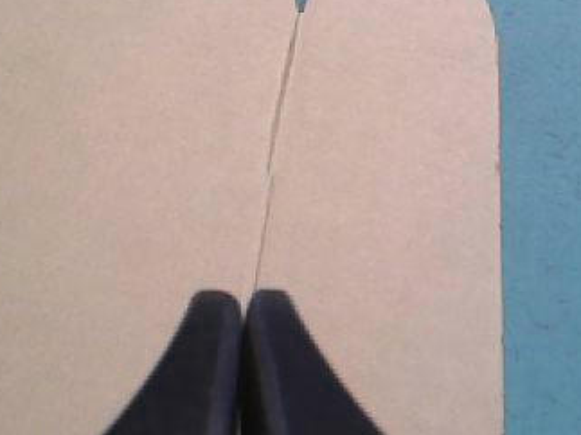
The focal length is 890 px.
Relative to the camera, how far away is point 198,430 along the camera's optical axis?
3.39 inches

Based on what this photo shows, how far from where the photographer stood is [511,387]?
1.125 ft

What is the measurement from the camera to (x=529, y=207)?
0.392 metres

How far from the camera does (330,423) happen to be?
3.48 inches

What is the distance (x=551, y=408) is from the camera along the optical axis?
1.117 feet

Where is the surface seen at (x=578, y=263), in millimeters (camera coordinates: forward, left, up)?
(378, -117, -18)

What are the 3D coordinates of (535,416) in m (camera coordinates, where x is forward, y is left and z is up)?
(0.338, -0.087, -0.070)

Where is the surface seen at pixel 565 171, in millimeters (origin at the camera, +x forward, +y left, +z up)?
(405, -121, 21)

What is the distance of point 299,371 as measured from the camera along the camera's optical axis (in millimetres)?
98

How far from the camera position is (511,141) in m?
0.413

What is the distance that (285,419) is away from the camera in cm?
8.9

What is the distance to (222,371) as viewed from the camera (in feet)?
0.319
